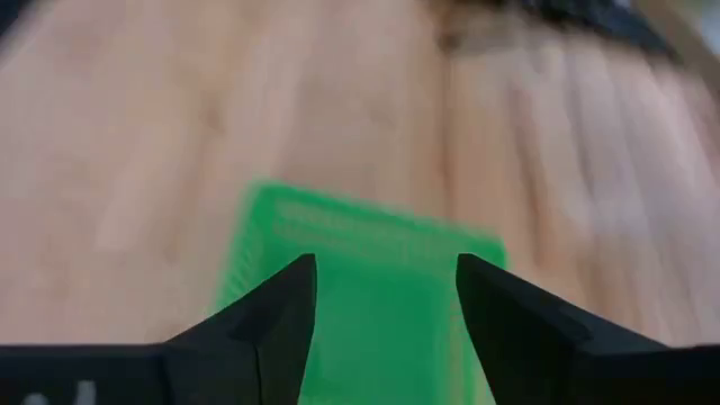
The distance between the camera and pixel (624, 313) comes out to eleven inches.
The distance between the camera and pixel (52, 125) comes out to nine inches.
The distance between the camera and pixel (33, 160) comes out to nine inches.
The distance between the camera and pixel (566, 198) comes out to thirteen inches.
The distance between the camera and pixel (186, 226) comes out to nine inches.
The distance between the camera and pixel (376, 272) comes out to ten inches.
The depth of pixel (582, 122) is fifteen inches.
